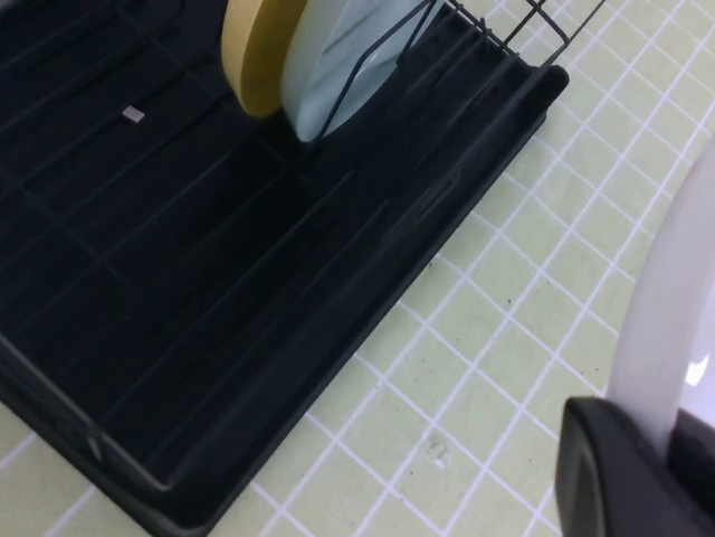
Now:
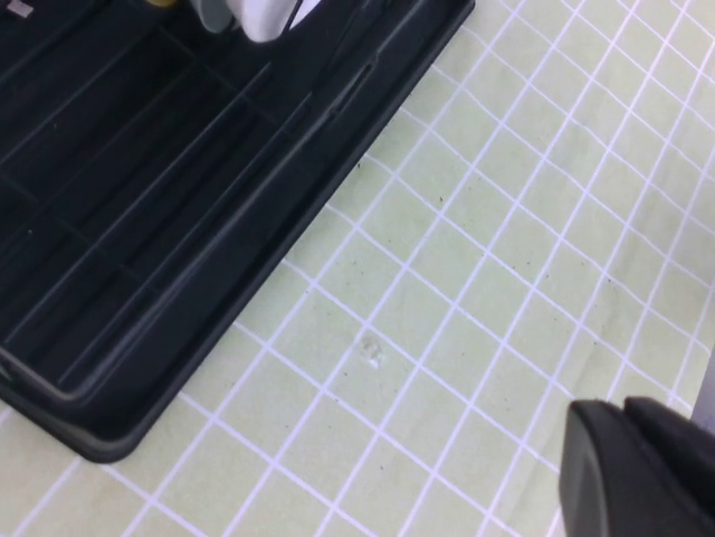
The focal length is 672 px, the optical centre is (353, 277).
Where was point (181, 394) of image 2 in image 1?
[252, 483]
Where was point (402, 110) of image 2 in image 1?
[473, 213]
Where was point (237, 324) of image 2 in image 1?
[308, 416]
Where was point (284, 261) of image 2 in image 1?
[355, 355]
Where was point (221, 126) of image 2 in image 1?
[305, 227]
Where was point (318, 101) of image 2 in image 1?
[396, 205]
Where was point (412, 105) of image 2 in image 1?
[483, 209]
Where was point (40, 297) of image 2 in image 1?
[132, 381]
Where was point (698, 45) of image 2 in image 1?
out of view
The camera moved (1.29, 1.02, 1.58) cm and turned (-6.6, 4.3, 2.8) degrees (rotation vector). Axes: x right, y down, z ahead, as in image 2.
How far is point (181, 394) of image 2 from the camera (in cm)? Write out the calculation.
In image 1: (252, 483)
Lens distortion: small
With the camera's turn undone = (252, 483) rotated by (6.6, -4.3, -2.8) degrees = (212, 409)
Shift in x = 212 - 181 = 31 px
Pixels from centre = 212 - 353 = -141 px
Depth = (focal length * move right - pixels from centre * move ahead) / shift = (672 * 1.29 - (-141) * 1.58) / 31 = (866.88 - (-222.78)) / 31 = 1089.66 / 31 = 35.2 cm
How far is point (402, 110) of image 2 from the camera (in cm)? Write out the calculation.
In image 1: (473, 213)
Lens distortion: small
With the camera's turn undone = (473, 213) rotated by (6.6, -4.3, -2.8) degrees = (418, 130)
Shift in y = 130 - 110 = 20 px
Pixels from centre = 130 - 277 = -147 px
Depth = (focal length * move down - pixels from centre * move ahead) / shift = (672 * 1.02 - (-147) * 1.58) / 20 = (685.44 - (-232.26)) / 20 = 917.7 / 20 = 45.9 cm
